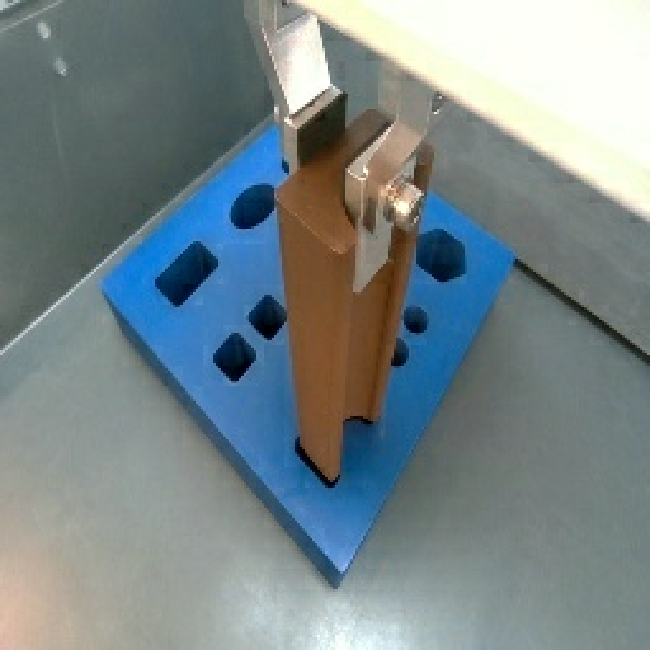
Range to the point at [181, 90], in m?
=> 0.373 m
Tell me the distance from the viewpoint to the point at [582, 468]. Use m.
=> 0.296 m
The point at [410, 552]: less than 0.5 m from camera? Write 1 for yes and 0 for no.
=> 1
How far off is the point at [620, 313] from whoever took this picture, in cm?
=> 34.1 cm
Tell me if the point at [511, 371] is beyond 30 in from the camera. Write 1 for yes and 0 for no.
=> 0
